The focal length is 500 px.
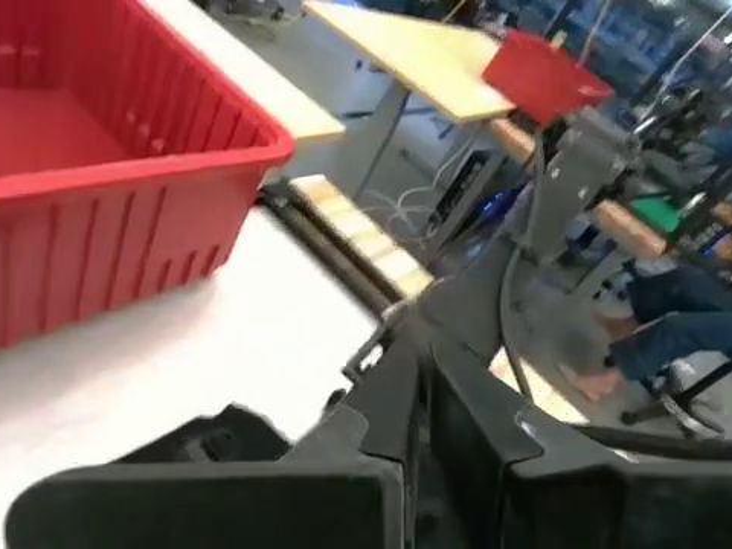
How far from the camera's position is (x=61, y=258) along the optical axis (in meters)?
0.407

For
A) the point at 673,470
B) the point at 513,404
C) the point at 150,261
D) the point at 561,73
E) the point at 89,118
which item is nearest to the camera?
the point at 673,470

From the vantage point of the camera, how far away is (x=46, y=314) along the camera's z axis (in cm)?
44.5

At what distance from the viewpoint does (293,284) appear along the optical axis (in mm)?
736

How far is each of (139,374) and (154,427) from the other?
65 millimetres

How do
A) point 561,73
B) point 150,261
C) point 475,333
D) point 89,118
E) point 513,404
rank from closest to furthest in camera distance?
point 513,404
point 475,333
point 150,261
point 89,118
point 561,73

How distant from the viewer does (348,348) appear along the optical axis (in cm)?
68.9

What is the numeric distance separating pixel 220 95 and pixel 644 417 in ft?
8.755

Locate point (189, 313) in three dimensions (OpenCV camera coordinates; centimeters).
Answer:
(-21.9, 4.8, 61.6)

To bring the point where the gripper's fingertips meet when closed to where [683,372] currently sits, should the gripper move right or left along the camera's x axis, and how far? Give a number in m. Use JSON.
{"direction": "right", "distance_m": 1.815}

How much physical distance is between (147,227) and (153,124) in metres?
0.258

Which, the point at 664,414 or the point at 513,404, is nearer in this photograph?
the point at 513,404

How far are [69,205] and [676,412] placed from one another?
3042mm

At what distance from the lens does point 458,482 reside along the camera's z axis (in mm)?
77

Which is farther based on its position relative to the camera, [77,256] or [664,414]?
[664,414]

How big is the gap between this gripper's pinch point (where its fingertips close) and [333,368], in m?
0.554

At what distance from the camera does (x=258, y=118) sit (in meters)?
0.570

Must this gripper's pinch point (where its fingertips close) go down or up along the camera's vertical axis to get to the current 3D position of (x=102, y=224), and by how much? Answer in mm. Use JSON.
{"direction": "up", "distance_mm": 61}

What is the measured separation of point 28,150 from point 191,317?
29.6cm

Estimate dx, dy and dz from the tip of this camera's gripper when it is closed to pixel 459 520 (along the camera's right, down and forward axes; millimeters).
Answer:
(3, 19, -31)

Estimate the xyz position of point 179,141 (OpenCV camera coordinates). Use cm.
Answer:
(-24.0, -17.1, 63.9)

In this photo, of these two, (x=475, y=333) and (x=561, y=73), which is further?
(x=561, y=73)

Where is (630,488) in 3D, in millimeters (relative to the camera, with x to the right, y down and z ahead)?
(19, 15, 34)

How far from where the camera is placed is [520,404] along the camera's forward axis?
7.4cm

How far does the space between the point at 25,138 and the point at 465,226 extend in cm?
221.1

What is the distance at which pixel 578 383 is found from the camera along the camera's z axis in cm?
243.6

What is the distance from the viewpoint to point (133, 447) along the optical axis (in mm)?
469
